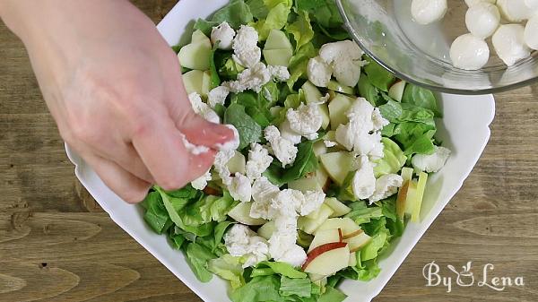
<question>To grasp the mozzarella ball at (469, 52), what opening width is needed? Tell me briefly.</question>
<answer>About 0.024 meters across.</answer>
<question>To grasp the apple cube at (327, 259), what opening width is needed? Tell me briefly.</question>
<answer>About 0.019 meters across.</answer>
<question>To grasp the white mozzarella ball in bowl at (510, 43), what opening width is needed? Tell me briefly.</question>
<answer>About 0.024 meters across.</answer>
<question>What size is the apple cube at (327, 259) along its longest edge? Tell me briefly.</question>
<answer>0.030 meters or so.</answer>
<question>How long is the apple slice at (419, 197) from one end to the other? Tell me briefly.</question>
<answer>around 0.031 meters</answer>
